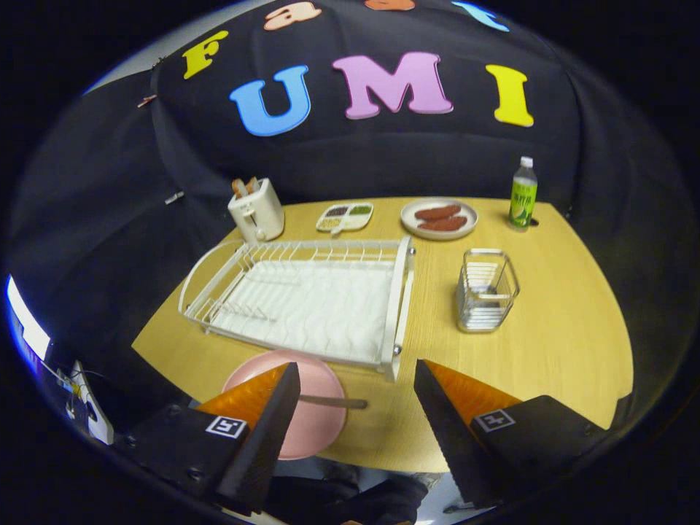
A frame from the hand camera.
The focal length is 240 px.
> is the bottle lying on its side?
No, it's upright
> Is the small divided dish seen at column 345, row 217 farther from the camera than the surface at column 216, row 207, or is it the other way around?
the surface at column 216, row 207
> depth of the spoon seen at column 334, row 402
0.262m
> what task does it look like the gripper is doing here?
Probably putting dishes in the rack
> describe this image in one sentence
A fisheye view from a two-jaw gripper over a wooden table set with kitchen items, with a black curtain and colourful letters behind it.
